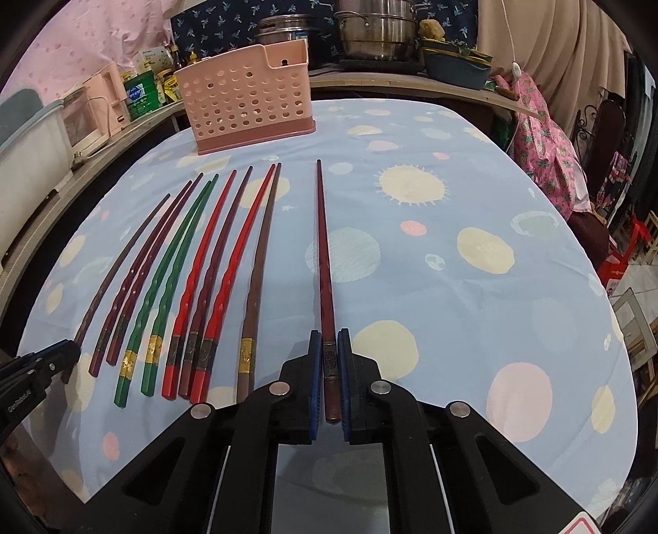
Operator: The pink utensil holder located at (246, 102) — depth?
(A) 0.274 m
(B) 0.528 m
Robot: (A) 0.274 m
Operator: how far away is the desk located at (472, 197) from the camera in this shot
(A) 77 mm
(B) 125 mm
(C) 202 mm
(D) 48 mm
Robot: (C) 202 mm
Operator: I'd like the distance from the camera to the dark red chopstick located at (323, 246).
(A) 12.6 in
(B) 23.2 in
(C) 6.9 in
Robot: (C) 6.9 in
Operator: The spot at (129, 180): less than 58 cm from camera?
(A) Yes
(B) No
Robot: (A) Yes
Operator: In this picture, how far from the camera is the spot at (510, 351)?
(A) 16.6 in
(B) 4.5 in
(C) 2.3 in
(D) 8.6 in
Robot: (B) 4.5 in
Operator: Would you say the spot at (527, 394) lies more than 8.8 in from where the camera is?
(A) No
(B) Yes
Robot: (A) No
